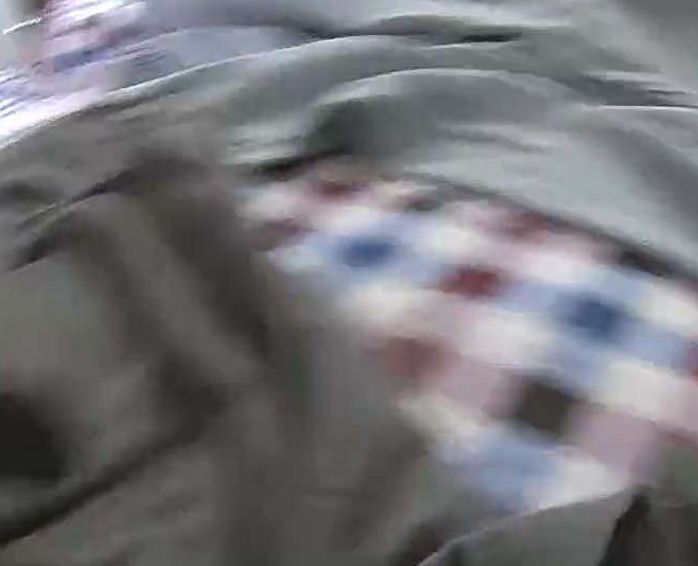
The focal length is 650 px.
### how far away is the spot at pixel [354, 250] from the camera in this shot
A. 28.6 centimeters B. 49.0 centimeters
A

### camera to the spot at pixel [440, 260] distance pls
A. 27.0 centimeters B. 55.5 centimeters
A

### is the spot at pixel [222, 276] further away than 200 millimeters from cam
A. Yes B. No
A

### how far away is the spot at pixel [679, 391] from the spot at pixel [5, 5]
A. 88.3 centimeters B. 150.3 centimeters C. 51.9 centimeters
B

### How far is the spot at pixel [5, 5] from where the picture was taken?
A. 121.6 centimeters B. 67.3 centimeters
A

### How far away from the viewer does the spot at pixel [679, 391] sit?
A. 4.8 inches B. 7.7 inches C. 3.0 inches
B

